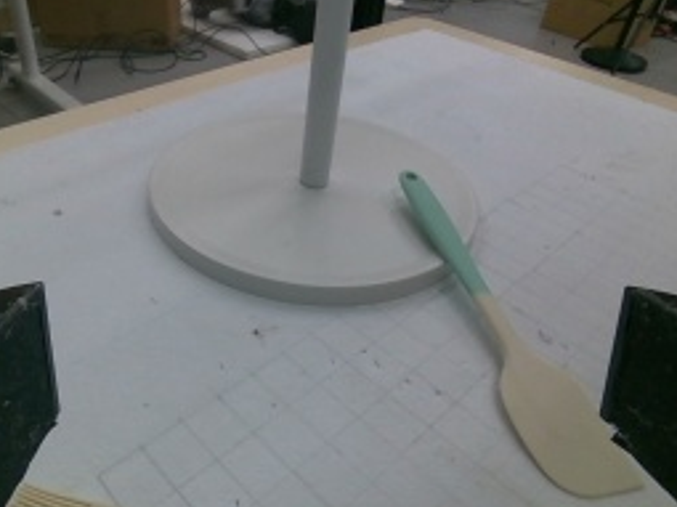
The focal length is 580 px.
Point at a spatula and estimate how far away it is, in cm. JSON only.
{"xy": [585, 465], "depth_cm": 23.3}
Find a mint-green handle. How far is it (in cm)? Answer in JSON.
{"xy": [434, 216], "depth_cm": 32.8}
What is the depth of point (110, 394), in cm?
24.8
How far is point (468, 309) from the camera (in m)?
0.304
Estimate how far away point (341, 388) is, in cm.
25.7
